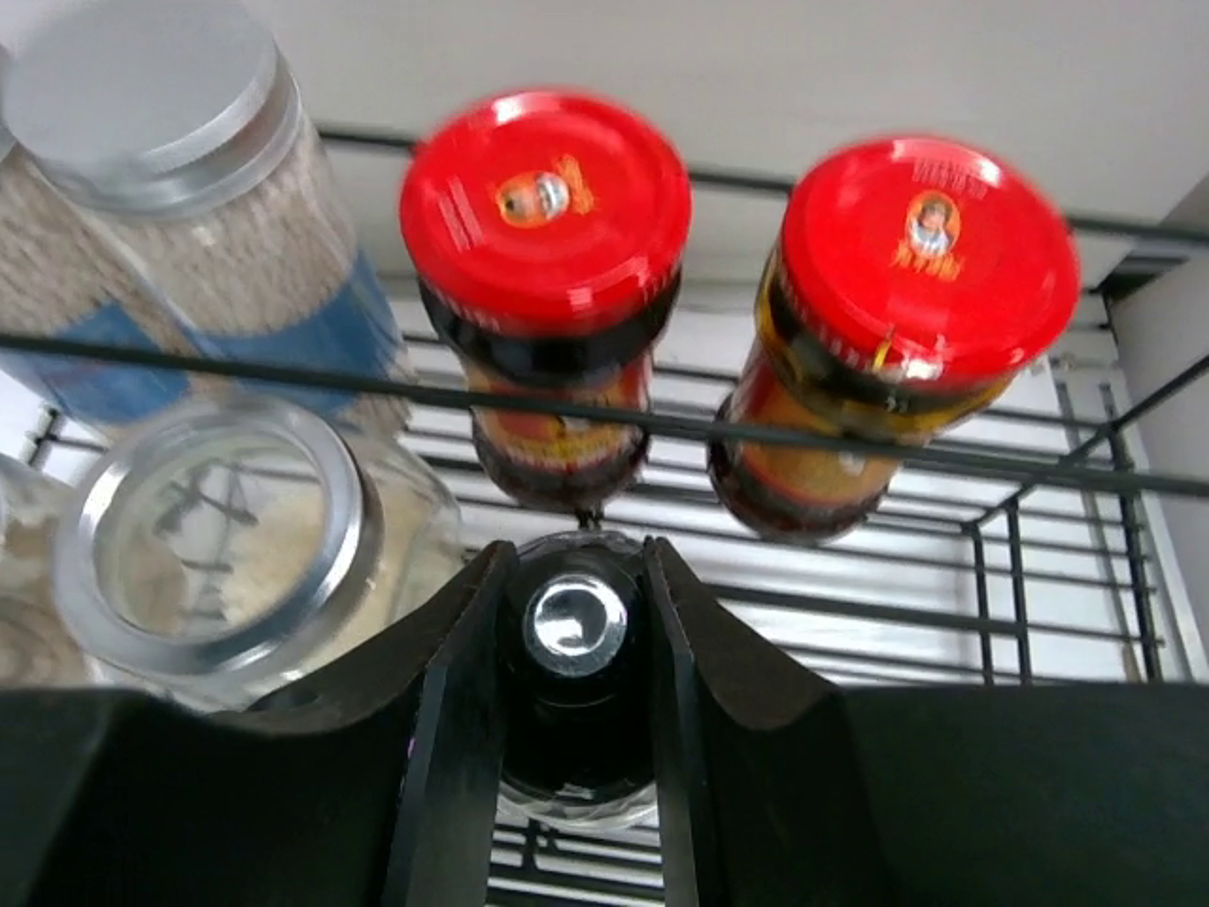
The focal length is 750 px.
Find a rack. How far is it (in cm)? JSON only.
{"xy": [1009, 562], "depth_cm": 41.8}
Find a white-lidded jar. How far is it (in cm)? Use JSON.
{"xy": [157, 112], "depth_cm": 15.5}
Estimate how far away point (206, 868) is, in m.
0.040
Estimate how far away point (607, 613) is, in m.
0.120
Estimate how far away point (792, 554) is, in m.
0.417
